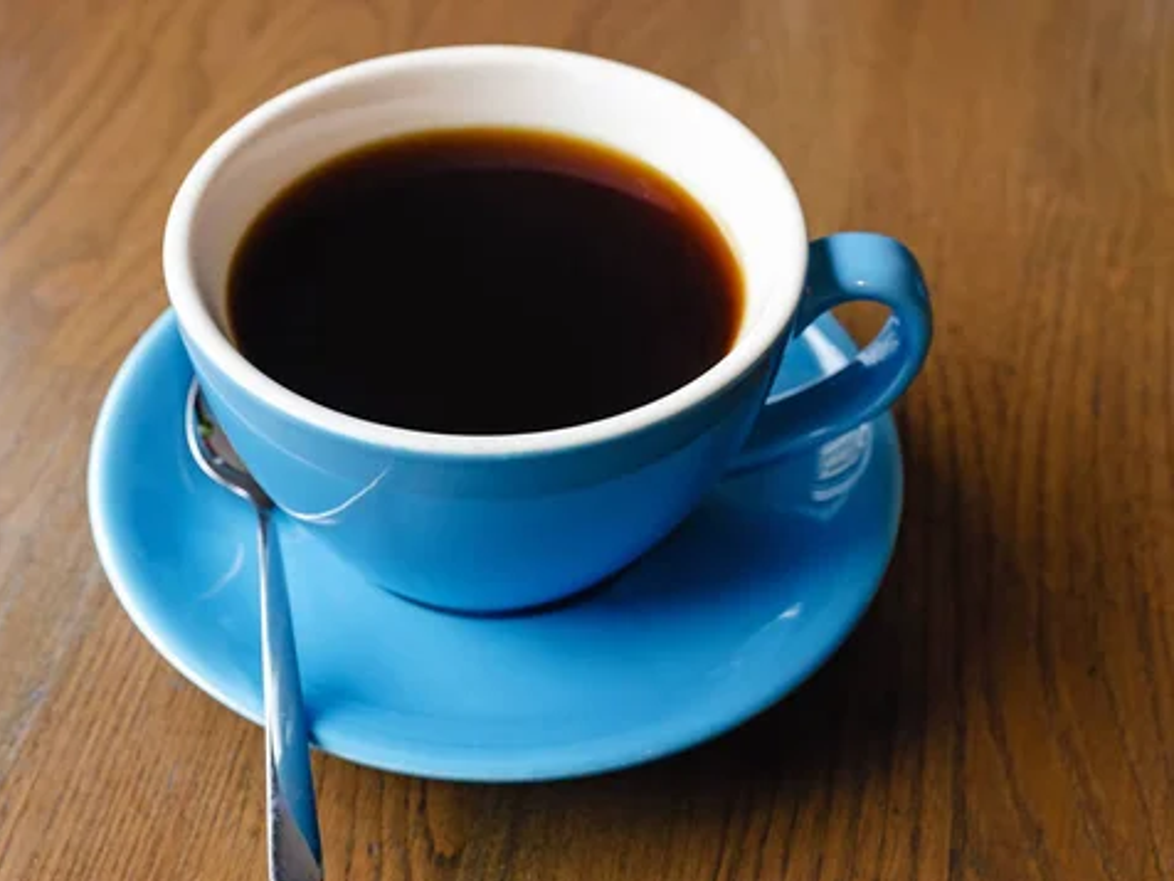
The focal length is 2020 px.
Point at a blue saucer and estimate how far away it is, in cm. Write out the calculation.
Location: (504, 670)
Opposite edges: (112, 581), (859, 618)
Apparent size = √((859 − 112)² + (618 − 581)²) = 748 px
Physical size ≈ 14.1 cm
Depth = focal length × physical size ÷ apparent size = 2020 × 14.1 ÷ 748 = 38.1 cm
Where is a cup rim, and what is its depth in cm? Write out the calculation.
Location: (445, 440)
Opposite edges: (164, 252), (795, 297)
Apparent size = √((795 − 164)² + (297 − 252)²) = 633 px
Physical size ≈ 10.7 cm
Depth = focal length × physical size ÷ apparent size = 2020 × 10.7 ÷ 633 = 34.1 cm
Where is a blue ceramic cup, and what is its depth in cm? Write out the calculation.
Location: (533, 477)
Opposite edges: (178, 322), (926, 344)
Apparent size = √((926 − 178)² + (344 − 322)²) = 748 px
Physical size ≈ 13.4 cm
Depth = focal length × physical size ÷ apparent size = 2020 × 13.4 ÷ 748 = 36.2 cm
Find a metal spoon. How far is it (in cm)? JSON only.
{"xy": [277, 677], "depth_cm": 36.0}
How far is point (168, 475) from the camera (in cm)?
40.7
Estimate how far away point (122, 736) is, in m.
0.385
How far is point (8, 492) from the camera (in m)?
0.427
